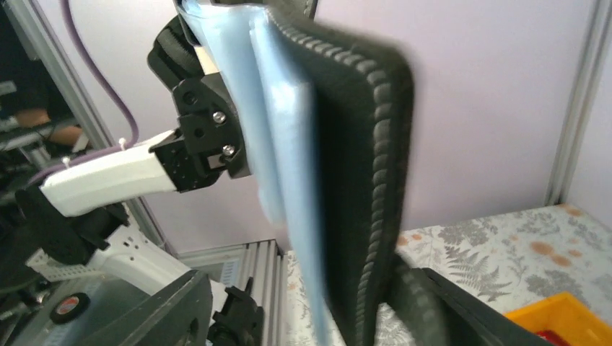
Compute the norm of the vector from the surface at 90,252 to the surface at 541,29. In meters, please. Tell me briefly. Close to 0.852 meters.
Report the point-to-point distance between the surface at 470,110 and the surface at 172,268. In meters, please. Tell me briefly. Approximately 0.653 meters.
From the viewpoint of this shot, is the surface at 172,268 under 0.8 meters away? Yes
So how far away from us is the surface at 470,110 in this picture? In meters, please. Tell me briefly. Maybe 0.664 meters.
